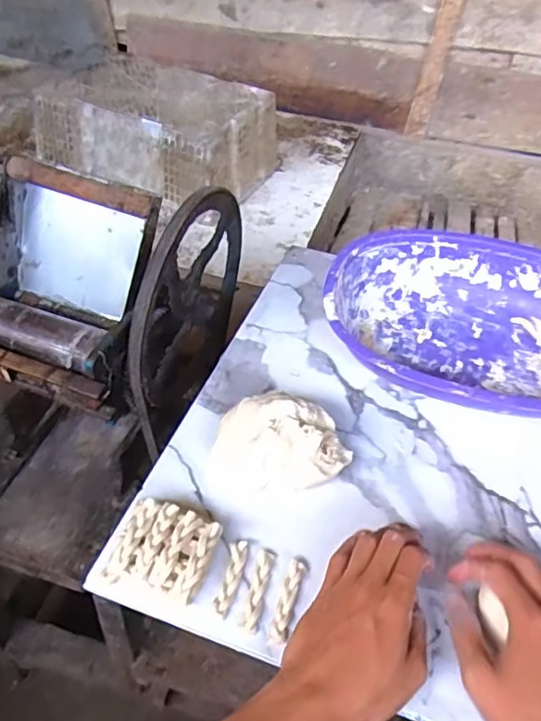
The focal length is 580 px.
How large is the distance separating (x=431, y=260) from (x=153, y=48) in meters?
1.369

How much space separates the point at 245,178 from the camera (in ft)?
4.177

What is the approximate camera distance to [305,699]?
344 mm

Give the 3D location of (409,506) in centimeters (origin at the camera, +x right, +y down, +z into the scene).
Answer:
(11.6, 12.2, 48.3)

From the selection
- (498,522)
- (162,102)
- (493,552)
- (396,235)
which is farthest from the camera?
(162,102)

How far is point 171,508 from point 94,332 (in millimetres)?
233

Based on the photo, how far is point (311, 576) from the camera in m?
0.431

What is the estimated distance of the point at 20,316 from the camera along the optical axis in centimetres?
60.6

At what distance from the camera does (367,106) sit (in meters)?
1.612

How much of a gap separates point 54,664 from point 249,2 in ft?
5.270

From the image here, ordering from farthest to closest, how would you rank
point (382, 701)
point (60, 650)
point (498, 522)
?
1. point (60, 650)
2. point (498, 522)
3. point (382, 701)

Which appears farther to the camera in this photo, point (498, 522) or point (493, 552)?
point (498, 522)

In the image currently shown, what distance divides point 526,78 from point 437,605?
4.942 ft

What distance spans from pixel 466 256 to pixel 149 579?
1.530ft

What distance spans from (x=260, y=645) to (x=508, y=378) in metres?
0.362

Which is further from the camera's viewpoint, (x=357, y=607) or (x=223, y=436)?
(x=223, y=436)

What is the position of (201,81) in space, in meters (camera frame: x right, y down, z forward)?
(-0.156, -0.632, 1.308)

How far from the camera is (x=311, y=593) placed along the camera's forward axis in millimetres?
421

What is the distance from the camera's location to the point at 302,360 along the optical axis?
1.986ft

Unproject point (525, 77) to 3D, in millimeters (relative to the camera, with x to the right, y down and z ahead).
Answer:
(660, -732, 1494)

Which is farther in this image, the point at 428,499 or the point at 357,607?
the point at 428,499

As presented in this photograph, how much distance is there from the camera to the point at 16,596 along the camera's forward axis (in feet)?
3.462

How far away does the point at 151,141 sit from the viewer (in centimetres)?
115.1
